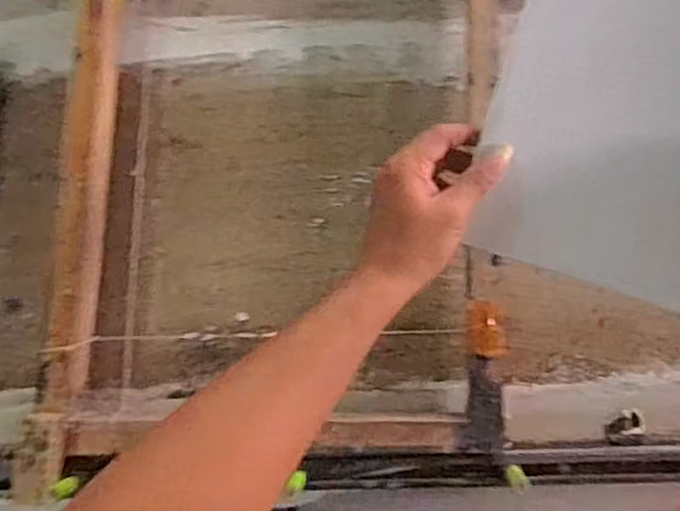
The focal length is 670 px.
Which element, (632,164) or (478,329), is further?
(478,329)

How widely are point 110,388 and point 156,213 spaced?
16.1cm

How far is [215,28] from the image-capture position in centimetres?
68.5

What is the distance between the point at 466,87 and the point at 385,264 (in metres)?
0.27

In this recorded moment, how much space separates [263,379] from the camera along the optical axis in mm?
425

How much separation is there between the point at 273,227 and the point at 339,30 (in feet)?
0.69

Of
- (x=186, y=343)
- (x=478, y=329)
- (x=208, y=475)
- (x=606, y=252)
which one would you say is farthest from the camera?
(x=186, y=343)

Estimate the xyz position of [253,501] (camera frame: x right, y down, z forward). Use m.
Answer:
(-0.047, 0.141, 0.429)

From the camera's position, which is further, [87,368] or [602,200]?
[87,368]

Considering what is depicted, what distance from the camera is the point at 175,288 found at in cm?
67.4

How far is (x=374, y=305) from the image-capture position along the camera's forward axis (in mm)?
462

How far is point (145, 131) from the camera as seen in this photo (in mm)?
669

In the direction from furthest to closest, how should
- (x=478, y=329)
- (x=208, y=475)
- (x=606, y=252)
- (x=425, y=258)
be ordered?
1. (x=478, y=329)
2. (x=606, y=252)
3. (x=425, y=258)
4. (x=208, y=475)

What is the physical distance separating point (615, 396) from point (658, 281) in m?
0.18

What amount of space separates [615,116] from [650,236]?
9.9cm

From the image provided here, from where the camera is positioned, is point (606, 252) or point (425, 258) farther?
point (606, 252)

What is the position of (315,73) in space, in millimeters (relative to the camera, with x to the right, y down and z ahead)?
(-23, -185, 665)

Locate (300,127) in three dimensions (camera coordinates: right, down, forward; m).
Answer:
(-0.036, -0.127, 0.655)

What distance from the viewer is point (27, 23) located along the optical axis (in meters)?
0.69

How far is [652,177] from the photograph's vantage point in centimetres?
49.4

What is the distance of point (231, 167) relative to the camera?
2.223 ft

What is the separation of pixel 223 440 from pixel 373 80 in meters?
0.39

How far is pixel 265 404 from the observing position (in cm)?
42.3
